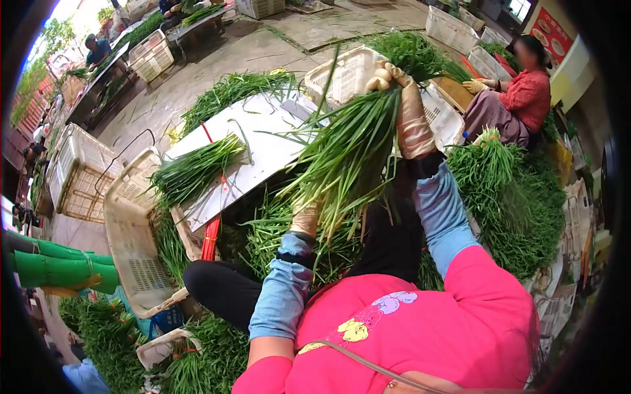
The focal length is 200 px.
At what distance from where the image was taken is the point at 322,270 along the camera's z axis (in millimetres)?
600

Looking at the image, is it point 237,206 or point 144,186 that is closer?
point 237,206

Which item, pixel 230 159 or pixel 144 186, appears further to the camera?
pixel 144 186

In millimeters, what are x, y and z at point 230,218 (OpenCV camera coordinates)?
(-301, 123, 709)

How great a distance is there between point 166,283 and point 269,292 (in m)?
0.864

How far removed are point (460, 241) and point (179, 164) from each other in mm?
848

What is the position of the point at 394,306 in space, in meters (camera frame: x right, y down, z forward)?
(0.118, 0.171, 0.229)

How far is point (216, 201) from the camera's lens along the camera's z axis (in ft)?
2.126

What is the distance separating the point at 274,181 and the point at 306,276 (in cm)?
37.7

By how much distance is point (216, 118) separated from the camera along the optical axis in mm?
780

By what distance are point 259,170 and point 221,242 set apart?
0.461 m

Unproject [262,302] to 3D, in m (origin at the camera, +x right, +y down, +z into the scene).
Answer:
(-0.096, 0.233, 0.344)

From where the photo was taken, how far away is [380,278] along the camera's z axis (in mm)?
391

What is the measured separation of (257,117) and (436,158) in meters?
0.691

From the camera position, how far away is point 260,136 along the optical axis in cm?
73.8

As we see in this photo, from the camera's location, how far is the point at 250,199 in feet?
2.283

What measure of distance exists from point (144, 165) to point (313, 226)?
931 mm

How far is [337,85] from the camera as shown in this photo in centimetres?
99.6

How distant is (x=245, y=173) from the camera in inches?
27.20

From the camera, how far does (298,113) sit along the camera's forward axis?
77.6 centimetres
